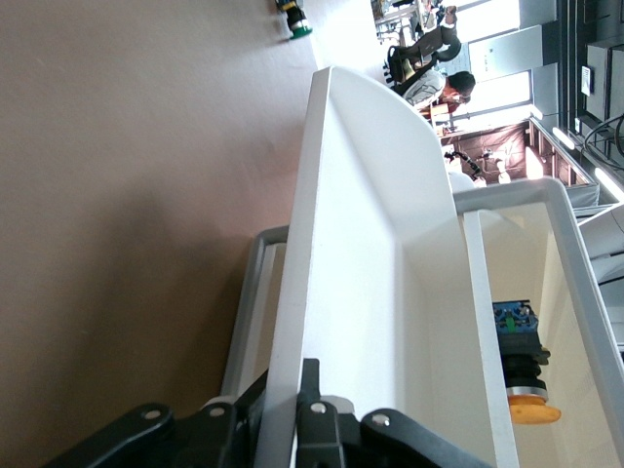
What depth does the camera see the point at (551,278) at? Approximately 31.3 centimeters.
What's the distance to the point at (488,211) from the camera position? 32.2 centimeters from the camera.
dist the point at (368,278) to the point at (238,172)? It comes to 18.1 centimeters.
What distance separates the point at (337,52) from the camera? Approximately 80.1 centimeters.
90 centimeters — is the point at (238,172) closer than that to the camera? Yes
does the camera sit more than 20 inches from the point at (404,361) No
